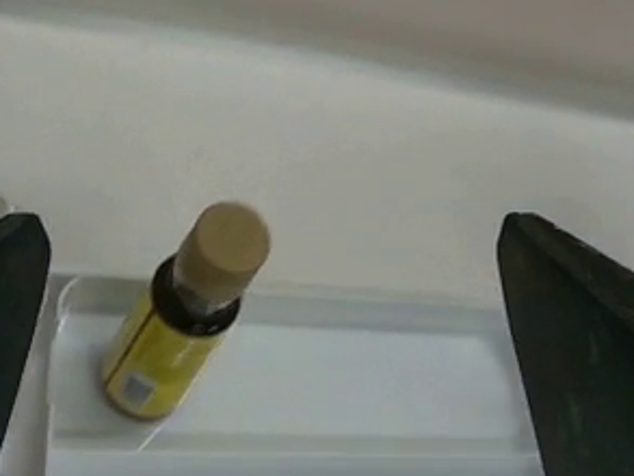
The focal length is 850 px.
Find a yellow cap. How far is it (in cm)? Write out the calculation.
Location: (221, 252)
Edges: (196, 292), (252, 208)
Apparent size = √((252 − 196)² + (292 − 208)²) = 101 px
Physical size ≈ 3.5 cm
Depth = focal length × physical size / apparent size = 850 × 3.5 / 101 = 29.5 cm
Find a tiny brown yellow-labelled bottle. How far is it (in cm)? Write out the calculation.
Location: (178, 321)
Edges: (151, 286), (223, 334)
Apparent size = √((223 − 151)² + (334 − 286)²) = 87 px
Physical size ≈ 3.3 cm
Depth = focal length × physical size / apparent size = 850 × 3.3 / 87 = 32.2 cm
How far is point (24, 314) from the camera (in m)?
0.138
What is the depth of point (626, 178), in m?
0.613
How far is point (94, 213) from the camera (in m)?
0.452
